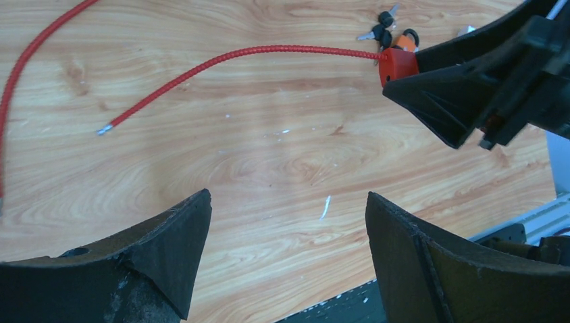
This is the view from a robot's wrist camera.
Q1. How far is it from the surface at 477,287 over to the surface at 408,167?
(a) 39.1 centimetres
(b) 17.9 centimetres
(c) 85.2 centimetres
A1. (a) 39.1 centimetres

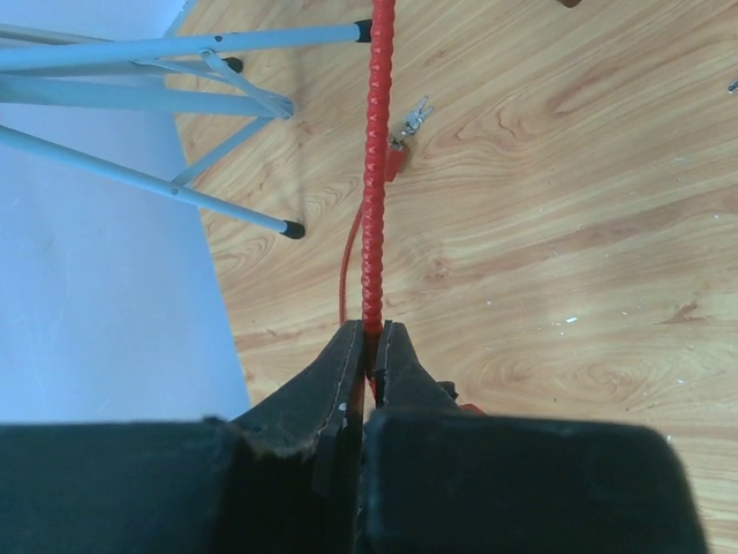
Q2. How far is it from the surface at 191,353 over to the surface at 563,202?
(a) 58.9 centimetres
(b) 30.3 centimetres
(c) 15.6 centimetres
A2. (a) 58.9 centimetres

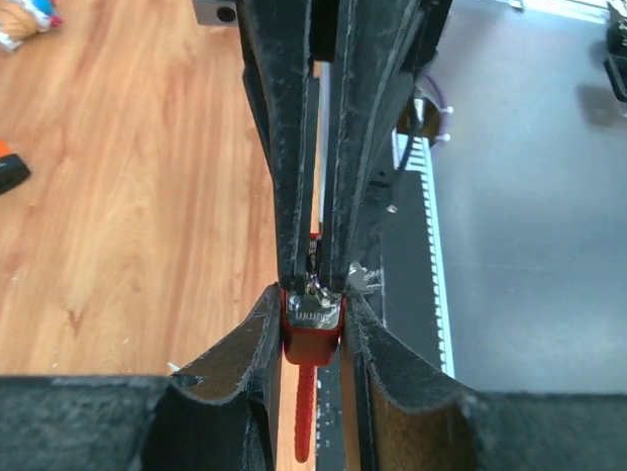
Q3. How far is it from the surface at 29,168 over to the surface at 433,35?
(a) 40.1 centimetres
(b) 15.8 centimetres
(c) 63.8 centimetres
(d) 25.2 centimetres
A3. (a) 40.1 centimetres

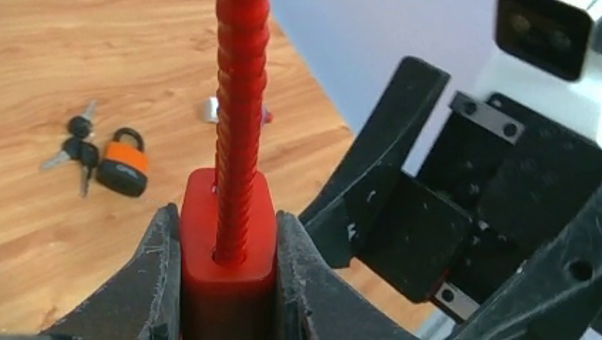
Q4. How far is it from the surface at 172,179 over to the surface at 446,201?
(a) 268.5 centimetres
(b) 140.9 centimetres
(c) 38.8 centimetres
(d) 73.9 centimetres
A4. (c) 38.8 centimetres

